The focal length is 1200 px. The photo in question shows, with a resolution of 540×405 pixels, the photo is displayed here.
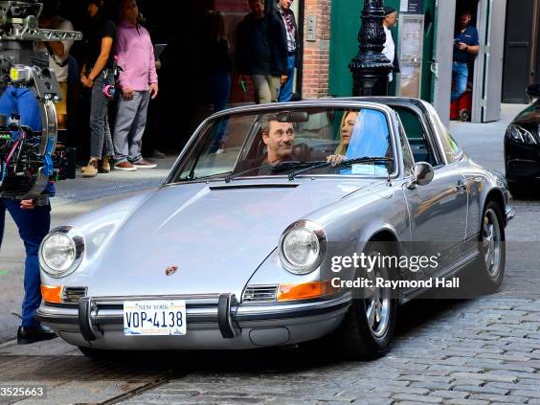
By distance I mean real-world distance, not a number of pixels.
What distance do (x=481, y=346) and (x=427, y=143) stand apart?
176 cm

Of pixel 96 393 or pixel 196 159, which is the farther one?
pixel 196 159

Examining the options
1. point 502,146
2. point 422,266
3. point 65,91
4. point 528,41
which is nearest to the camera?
point 422,266

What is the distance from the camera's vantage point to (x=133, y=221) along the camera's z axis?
6.99 metres

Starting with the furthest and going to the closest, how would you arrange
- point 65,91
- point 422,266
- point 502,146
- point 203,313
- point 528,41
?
point 528,41
point 502,146
point 65,91
point 422,266
point 203,313

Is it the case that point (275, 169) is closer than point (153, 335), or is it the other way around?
point (153, 335)

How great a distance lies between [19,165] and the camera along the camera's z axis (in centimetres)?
685

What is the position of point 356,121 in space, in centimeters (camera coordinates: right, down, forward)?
(55, -52, 766)

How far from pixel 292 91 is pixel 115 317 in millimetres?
13411

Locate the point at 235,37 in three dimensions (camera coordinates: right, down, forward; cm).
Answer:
(-53, -248, 1812)

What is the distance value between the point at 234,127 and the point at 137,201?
0.99 metres

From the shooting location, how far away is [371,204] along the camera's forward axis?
22.3 ft

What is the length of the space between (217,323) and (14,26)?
2182mm

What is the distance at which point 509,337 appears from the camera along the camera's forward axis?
7136 millimetres

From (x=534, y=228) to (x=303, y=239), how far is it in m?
5.81

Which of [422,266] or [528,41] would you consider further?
[528,41]

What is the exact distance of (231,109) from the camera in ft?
26.6

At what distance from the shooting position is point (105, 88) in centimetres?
1357

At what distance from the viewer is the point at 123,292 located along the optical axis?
6279 millimetres

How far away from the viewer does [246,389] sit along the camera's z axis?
6.07 m

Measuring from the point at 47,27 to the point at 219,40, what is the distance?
12.0 ft

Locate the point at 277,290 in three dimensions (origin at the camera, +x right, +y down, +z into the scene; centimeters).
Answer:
(4, 45, 613)

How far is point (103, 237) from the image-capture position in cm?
683
